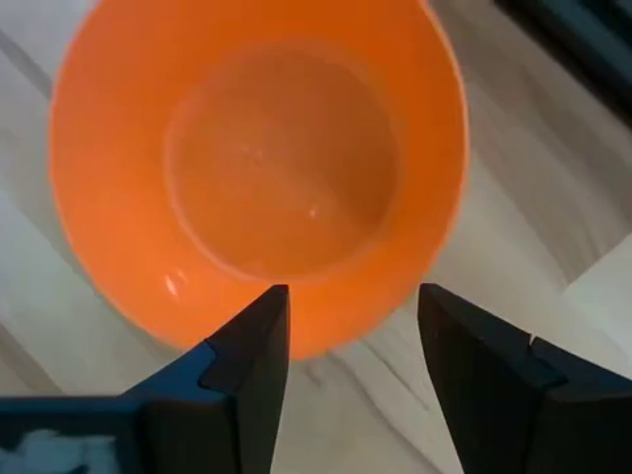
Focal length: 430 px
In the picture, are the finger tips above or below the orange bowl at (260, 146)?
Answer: below
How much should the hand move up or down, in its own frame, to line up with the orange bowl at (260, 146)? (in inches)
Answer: 1.2 in up
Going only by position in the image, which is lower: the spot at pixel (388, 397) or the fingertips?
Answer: the spot at pixel (388, 397)
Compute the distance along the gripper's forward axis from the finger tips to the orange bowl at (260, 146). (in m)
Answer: 0.065 m
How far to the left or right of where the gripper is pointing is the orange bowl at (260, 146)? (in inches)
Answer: 1.4 in to the left
